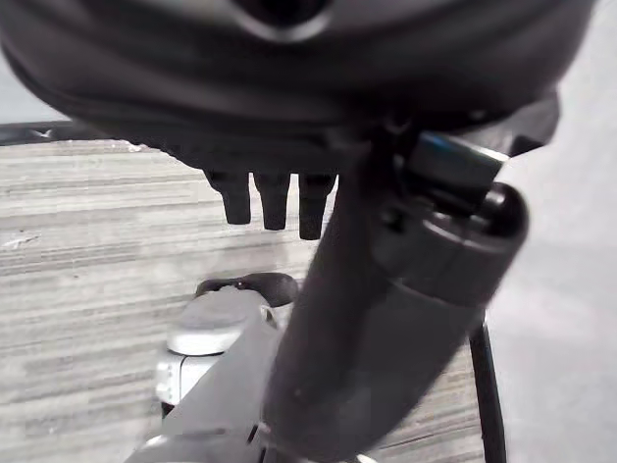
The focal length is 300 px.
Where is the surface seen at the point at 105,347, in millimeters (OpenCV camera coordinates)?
(-376, 215, 542)

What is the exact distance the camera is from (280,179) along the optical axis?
130 mm

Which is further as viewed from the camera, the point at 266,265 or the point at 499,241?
the point at 266,265

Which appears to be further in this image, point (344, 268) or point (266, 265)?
point (266, 265)

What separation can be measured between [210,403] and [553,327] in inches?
24.50

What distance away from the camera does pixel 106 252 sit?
1.865 ft

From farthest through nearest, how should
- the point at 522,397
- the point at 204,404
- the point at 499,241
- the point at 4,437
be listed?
1. the point at 522,397
2. the point at 4,437
3. the point at 204,404
4. the point at 499,241

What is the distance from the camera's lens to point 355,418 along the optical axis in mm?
70

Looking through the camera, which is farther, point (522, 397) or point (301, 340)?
point (522, 397)

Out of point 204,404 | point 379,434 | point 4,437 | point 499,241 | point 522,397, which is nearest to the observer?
point 499,241

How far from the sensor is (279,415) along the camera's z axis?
3.31 inches

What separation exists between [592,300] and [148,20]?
652 millimetres

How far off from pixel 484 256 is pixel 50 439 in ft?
2.480

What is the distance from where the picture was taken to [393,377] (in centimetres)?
6.4

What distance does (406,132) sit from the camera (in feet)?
0.179

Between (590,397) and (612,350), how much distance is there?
101 mm

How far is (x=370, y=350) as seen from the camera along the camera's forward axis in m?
0.063

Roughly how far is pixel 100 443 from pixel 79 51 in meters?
0.709

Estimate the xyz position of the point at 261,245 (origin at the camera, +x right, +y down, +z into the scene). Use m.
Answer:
(-0.100, 0.031, 0.624)

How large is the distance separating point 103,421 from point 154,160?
499mm

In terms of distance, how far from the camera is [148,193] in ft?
1.969

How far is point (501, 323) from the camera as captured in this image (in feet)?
2.135

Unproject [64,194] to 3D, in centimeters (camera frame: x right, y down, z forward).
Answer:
(-46.8, -7.0, 57.1)
